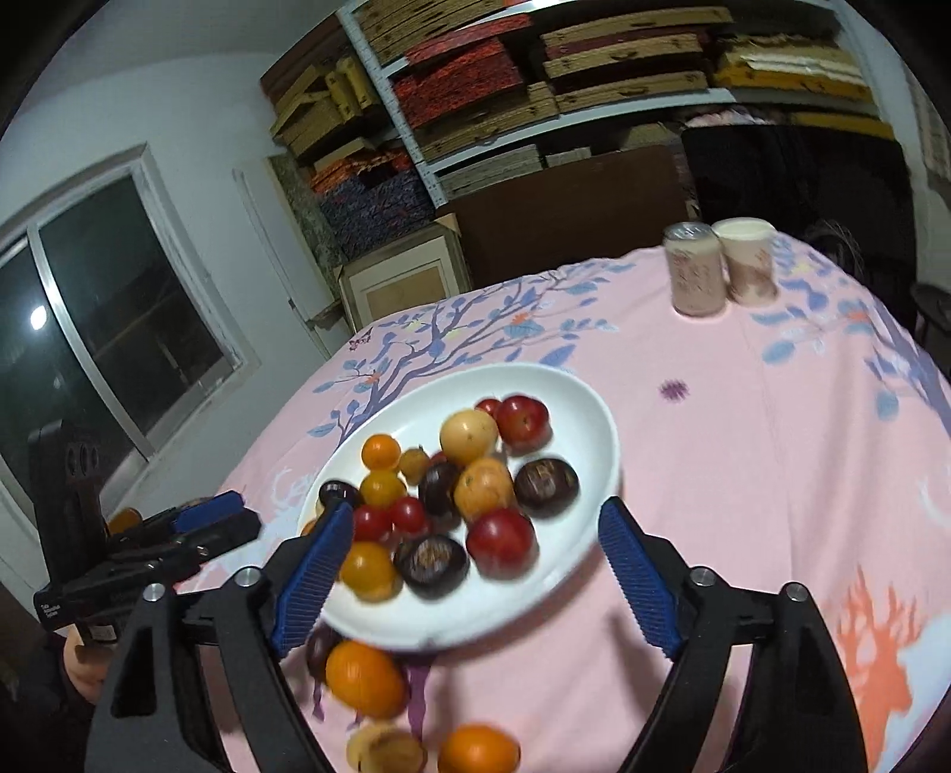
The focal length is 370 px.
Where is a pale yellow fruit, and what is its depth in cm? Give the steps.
Position in the image: (469, 434)
Endpoints: (442, 449), (495, 421)
Size in pixels = sqrt((495 - 442)**2 + (449 - 421)**2) = 60 px
Physical size ~ 4.1 cm
Distance = focal length * physical size / size in pixels = 370 * 4.1 / 60 = 25.3 cm
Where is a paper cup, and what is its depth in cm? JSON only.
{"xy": [749, 261], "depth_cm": 27.9}
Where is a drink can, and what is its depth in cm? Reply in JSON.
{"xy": [695, 268], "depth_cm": 30.3}
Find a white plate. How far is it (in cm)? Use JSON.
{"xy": [588, 410], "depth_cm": 25.2}
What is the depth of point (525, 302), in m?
0.511
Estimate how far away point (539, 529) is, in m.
0.217
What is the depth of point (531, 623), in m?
0.175
